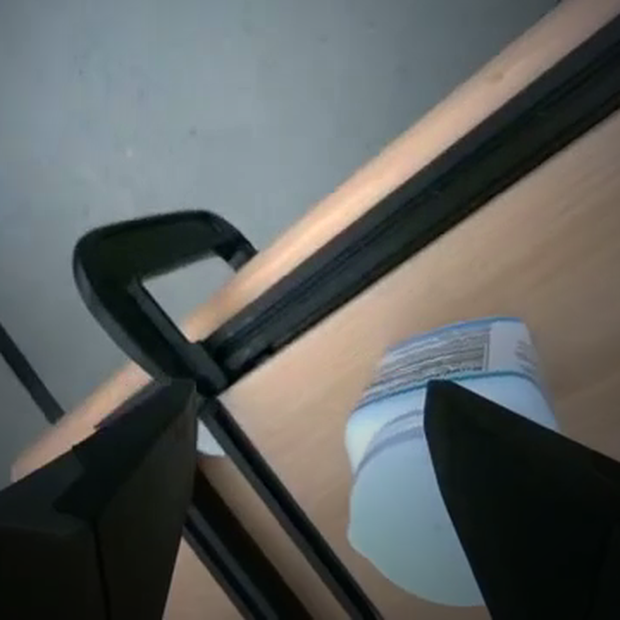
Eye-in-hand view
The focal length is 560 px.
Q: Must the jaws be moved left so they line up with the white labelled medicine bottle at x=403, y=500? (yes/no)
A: no
